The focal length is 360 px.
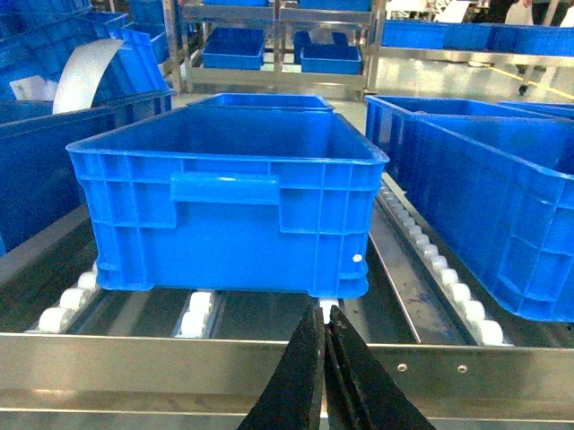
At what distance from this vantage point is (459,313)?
1.396ft

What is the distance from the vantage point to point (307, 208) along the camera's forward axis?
0.368m

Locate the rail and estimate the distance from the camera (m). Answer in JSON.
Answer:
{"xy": [135, 363], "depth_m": 0.327}

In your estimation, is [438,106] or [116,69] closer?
[116,69]

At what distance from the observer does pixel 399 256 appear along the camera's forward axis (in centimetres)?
47.8

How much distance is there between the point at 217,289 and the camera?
423 millimetres

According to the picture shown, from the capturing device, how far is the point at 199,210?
0.372 meters

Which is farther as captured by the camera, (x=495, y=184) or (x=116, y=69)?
(x=116, y=69)

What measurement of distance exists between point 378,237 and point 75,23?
2.376ft

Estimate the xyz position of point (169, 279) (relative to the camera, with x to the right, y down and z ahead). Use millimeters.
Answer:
(-143, 62, 414)

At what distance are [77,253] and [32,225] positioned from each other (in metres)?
0.074

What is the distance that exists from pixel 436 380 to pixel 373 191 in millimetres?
190

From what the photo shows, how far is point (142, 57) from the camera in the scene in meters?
0.964

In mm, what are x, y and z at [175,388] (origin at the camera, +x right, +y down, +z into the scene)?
(-112, 154, 339)

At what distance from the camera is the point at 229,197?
347 millimetres

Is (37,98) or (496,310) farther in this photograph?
(37,98)

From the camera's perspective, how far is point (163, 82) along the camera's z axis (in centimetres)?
106.4

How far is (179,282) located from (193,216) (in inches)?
3.53
